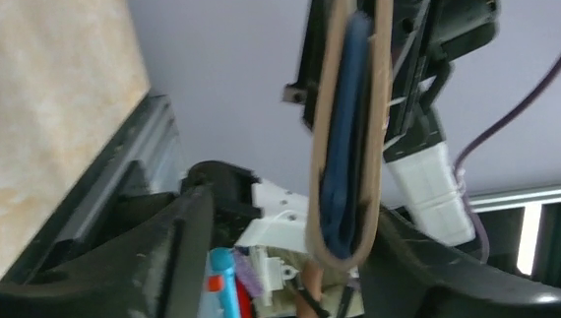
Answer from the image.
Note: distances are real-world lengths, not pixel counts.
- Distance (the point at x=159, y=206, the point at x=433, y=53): 311 mm
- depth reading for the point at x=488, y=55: 700 mm
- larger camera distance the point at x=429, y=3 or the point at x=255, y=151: the point at x=255, y=151
